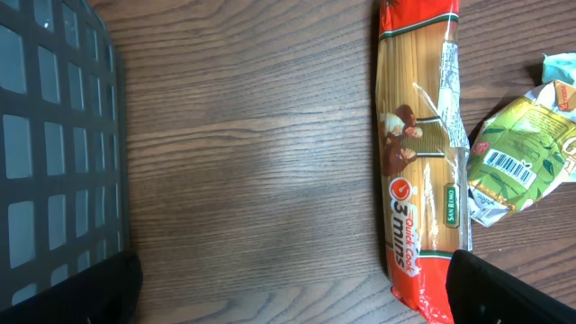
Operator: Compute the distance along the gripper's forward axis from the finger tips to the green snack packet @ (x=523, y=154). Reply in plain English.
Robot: Looks like 0.146 m.
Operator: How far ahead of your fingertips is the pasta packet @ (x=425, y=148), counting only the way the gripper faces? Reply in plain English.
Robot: Roughly 0.134 m.
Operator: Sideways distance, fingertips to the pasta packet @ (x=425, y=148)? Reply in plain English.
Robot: Approximately 0.104 m to the right.
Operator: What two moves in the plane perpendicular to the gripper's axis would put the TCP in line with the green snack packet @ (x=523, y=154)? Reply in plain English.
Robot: The gripper should go 0.193 m to the right and 0.026 m down.
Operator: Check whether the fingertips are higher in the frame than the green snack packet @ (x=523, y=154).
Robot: No.
